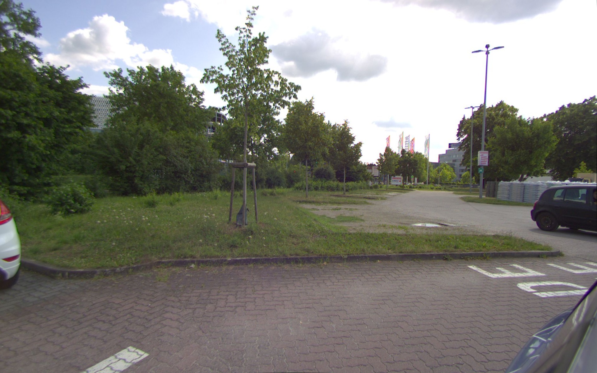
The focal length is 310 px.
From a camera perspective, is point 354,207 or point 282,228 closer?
point 282,228

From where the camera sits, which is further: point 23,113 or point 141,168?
point 141,168

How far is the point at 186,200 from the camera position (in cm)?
1331

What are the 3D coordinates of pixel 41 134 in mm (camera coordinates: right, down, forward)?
(-8682, -1595, 10584)

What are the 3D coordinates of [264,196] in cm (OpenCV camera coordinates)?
(-158, 70, 1634)

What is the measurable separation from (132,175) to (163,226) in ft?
34.0

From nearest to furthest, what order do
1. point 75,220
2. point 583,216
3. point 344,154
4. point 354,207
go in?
1. point 75,220
2. point 583,216
3. point 354,207
4. point 344,154

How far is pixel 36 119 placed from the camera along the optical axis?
10208 millimetres

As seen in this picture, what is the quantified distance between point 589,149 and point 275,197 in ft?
298

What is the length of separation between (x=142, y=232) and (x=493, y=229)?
9326mm

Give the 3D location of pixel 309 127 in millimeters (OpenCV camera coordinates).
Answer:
(888, -3191, 18424)

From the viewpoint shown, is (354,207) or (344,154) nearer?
(354,207)

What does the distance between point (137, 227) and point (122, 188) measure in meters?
10.6

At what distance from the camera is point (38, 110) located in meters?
10.4

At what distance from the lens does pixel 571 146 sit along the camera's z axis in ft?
243

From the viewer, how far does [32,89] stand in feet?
33.9

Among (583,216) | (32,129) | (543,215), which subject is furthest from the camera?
(32,129)

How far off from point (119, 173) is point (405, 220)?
13.9 meters

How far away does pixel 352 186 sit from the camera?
34138mm

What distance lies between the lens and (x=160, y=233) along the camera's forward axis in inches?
240

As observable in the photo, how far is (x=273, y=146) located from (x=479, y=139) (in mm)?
60186

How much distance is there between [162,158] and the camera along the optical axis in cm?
1578

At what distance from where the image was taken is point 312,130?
59.9 ft
